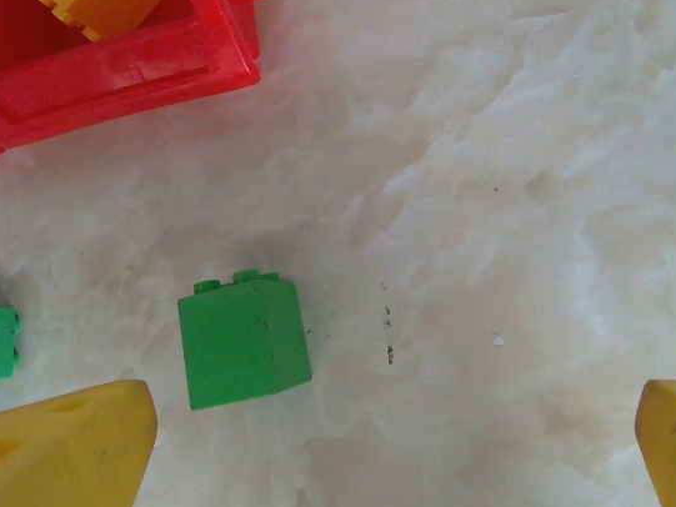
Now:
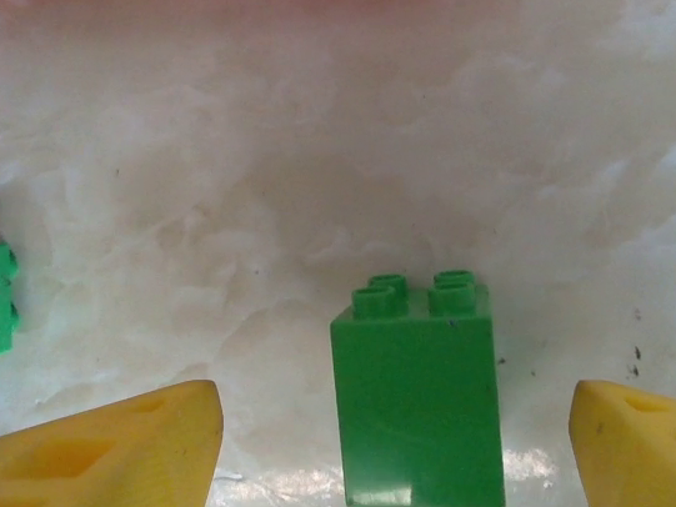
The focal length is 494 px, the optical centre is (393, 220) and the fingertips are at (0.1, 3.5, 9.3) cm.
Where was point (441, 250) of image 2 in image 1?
[267, 266]
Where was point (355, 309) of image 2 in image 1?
[195, 292]
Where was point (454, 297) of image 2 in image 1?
[246, 276]
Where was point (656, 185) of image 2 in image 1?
[382, 205]
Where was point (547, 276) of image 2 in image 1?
[329, 271]
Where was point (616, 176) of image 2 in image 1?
[359, 204]
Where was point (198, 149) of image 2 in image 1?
[128, 231]
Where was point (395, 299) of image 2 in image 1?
[219, 284]
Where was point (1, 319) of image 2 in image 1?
[3, 355]
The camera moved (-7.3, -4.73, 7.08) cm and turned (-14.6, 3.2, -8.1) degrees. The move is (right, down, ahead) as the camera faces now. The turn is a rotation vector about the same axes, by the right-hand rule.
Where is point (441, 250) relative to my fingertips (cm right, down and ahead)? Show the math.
In image 1: (267, 266)
Lens distortion: small
Without the rotation = (267, 266) rotated by (14.6, -3.2, 8.1) degrees = (239, 118)
Disparity in x = 239 - 441 = -202 px
Pixels from centre = 239 - 393 = -154 px
Depth = (focal length · move right - pixels from centre · move ahead) / disparity = (494 · (-7.3) - (-154) · 7.08) / (-202) = (-3606.2 - (-1090.32)) / (-202) = -2515.88 / (-202) = 12.5 cm
Right of the camera = (x - centre x) · depth / focal length = (441 - 393) · 12.5 / 494 = 1.2 cm
Down from the camera = (y - centre y) · depth / focal length = (250 - 220) · 12.5 / 494 = 0.8 cm
Offset = (right, down, depth) - fingertips = (1.2, 0.8, 12.5) - (0.1, 3.5, 9.3) = (1.1, -2.7, 3.2) cm
Between the fingers? no
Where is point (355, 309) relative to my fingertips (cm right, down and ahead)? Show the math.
In image 1: (195, 292)
Lens distortion: small
Without the rotation = (195, 292) rotated by (14.6, -3.2, 8.1) degrees = (162, 134)
Disparity in x = 162 - 355 = -193 px
Pixels from centre = 162 - 393 = -231 px
Depth = (focal length · move right - pixels from centre · move ahead) / disparity = (494 · (-7.3) - (-231) · 7.08) / (-193) = (-3606.2 - (-1635.48)) / (-193) = -1970.72 / (-193) = 10.2 cm
Right of the camera = (x - centre x) · depth / focal length = (355 - 393) · 10.2 / 494 = -0.8 cm
Down from the camera = (y - centre y) · depth / focal length = (309 - 220) · 10.2 / 494 = 1.8 cm
Offset = (right, down, depth) - fingertips = (-0.8, 1.8, 10.2) - (0.1, 3.5, 9.3) = (-0.9, -1.7, 0.9) cm
Between the fingers? no
